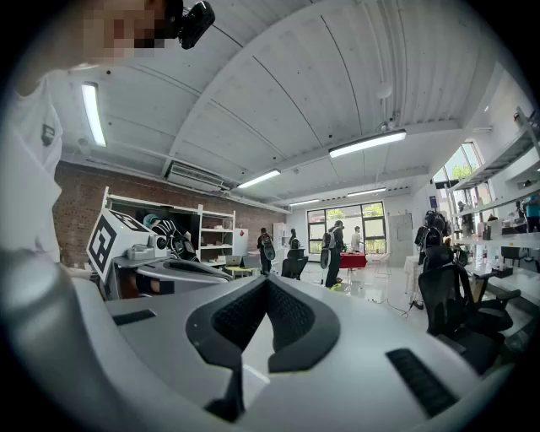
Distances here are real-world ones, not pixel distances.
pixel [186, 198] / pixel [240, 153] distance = 1.93 m
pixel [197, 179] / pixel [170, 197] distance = 0.96 m
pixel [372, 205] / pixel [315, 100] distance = 4.77 m
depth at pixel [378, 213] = 4.17 m
